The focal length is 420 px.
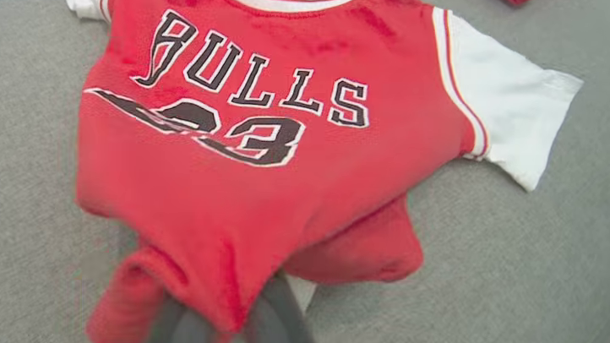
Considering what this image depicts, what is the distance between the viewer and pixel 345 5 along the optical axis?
33.0cm

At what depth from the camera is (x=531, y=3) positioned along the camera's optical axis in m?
0.435

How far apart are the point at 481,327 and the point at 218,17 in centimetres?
25.7

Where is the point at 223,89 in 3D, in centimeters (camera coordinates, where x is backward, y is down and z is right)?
(-25.8, -5.2, -5.1)

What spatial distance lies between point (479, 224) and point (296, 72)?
0.491ft

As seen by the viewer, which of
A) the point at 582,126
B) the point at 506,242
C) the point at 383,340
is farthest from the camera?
the point at 582,126

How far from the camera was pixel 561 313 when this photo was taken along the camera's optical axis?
0.890 feet

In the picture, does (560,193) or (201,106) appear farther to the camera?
(560,193)

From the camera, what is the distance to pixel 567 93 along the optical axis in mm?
364

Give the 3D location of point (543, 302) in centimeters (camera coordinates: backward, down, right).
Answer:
(-26.9, 7.8, 13.9)

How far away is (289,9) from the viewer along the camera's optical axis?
315 millimetres

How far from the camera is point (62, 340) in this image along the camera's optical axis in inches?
6.75

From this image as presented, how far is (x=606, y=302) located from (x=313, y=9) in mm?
272

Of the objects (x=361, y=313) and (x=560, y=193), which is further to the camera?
(x=560, y=193)

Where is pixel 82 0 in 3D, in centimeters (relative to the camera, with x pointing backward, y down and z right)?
(-28.1, -12.7, -16.1)

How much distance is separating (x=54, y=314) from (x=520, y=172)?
0.297 metres

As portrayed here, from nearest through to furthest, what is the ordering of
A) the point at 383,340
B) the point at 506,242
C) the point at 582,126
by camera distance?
the point at 383,340
the point at 506,242
the point at 582,126

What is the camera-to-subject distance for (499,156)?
306mm

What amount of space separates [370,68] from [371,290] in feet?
0.511

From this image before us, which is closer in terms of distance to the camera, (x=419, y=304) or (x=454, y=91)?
(x=419, y=304)

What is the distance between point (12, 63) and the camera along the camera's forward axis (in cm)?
24.8

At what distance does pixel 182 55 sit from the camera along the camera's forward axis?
0.264 m

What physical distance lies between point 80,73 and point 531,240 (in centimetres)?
31.0
